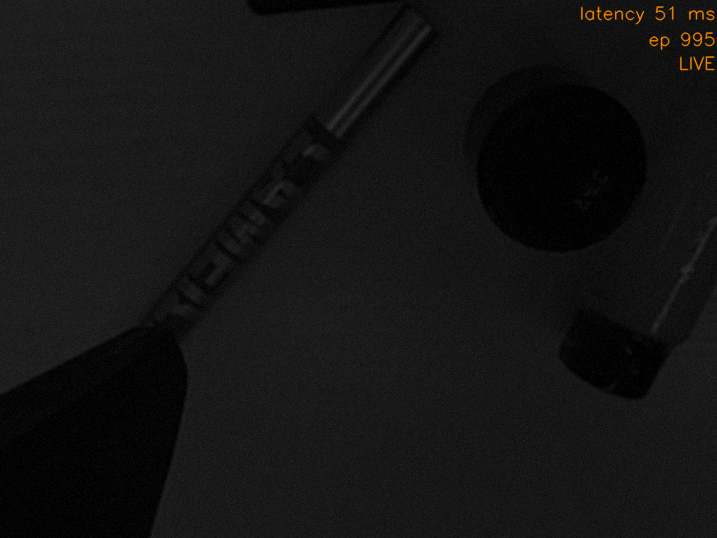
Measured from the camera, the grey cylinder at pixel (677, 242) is 11.2 inches away.
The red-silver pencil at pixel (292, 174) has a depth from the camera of 11.7 inches.
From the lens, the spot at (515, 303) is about 12.8 inches away.
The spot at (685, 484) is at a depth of 13.7 inches.
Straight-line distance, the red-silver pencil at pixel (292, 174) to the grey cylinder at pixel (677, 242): 4.2 inches.
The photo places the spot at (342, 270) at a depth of 12.6 inches.
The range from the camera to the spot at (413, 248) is 12.5 inches.
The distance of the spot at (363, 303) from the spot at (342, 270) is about 0.5 inches.
